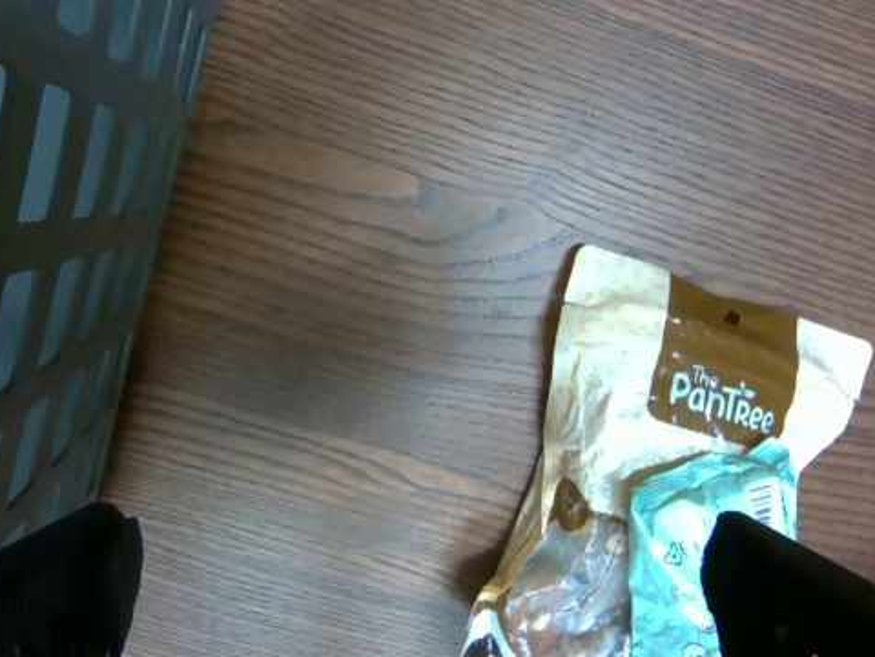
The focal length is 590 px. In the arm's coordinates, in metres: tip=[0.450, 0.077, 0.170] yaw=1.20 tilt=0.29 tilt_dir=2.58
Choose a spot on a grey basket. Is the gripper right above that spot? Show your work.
Grey basket: at (6, 103)
Spot straight below the gripper: (389, 340)
Offset right in the image: about -0.072 m
Offset up in the image: about 0.071 m
Image right, in the arm's axes = (cos(yaw), sin(yaw)) = (cos(1.20), sin(1.20)) = (0.362, 0.932)
Image up, in the arm's axes = (-sin(yaw), cos(yaw)) = (-0.932, 0.362)
Move = offset right * image right + offset up * image up = -0.072 * (0.362, 0.932) + 0.071 * (-0.932, 0.362) = (-0.092, -0.041) m
Target = tip + move = (0.450, 0.077) + (-0.092, -0.041) = (0.358, 0.036) m
Length of the move = sqrt((-0.092)^2 + (-0.041)^2) = 0.101 m
Lined up (within 0.02 m)? 0.101 >= 0.02, so no
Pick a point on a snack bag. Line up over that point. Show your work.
Snack bag: at (695, 373)
Spot straight below the gripper: (389, 340)
Offset right in the image: about 0.129 m
Offset up in the image: about -0.010 m
Image right, in the arm's axes = (cos(yaw), sin(yaw)) = (cos(1.20), sin(1.20)) = (0.362, 0.932)
Image up, in the arm's axes = (-sin(yaw), cos(yaw)) = (-0.932, 0.362)
Move = offset right * image right + offset up * image up = 0.129 * (0.362, 0.932) + (-0.010) * (-0.932, 0.362) = (0.056, 0.117) m
Target = tip + move = (0.450, 0.077) + (0.056, 0.117) = (0.506, 0.194) m
Length of the move = sqrt(0.056^2 + 0.117^2) = 0.130 m
Lined up already (within 0.02 m)? 0.130 >= 0.02, so no
